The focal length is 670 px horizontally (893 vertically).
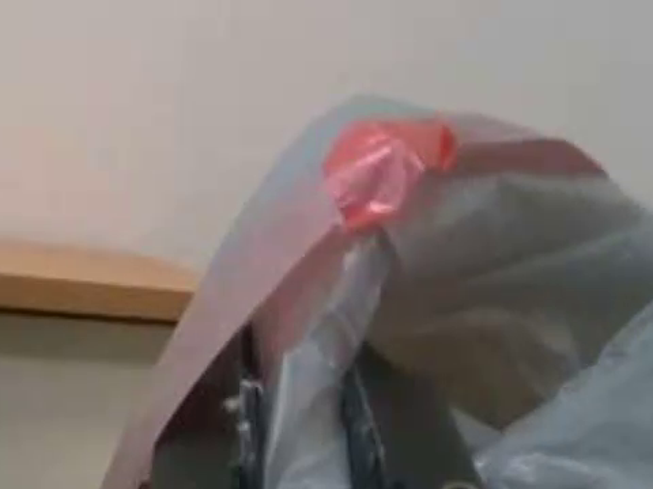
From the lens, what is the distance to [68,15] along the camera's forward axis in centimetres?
41.7

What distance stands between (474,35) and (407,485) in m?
0.48

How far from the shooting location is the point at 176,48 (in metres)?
0.45

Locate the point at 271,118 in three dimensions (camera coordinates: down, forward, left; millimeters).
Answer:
(-67, 482, 41)

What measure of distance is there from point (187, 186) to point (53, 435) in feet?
0.72

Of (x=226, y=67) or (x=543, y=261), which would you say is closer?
(x=543, y=261)

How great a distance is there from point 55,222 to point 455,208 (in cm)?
35.5

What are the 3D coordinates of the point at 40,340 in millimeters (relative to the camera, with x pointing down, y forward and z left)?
(28, 245, 111)

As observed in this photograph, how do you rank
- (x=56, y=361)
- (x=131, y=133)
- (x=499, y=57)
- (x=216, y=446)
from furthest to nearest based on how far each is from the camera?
1. (x=499, y=57)
2. (x=131, y=133)
3. (x=56, y=361)
4. (x=216, y=446)

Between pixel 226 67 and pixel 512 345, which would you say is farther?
pixel 226 67

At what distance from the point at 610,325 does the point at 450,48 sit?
39.8cm

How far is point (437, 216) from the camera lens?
0.416ft

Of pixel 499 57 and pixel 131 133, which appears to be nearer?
pixel 131 133

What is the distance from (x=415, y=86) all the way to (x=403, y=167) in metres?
0.42

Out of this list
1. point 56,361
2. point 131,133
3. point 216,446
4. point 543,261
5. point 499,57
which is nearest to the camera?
point 216,446

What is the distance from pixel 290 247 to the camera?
122 millimetres

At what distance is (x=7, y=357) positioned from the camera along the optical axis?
0.24 m

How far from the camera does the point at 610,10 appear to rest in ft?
1.99

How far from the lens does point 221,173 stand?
0.47 metres

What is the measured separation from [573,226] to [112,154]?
34.8cm

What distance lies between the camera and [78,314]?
0.813 ft

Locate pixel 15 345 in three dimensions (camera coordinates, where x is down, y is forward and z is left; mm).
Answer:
(29, 242, 119)

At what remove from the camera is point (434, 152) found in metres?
0.12
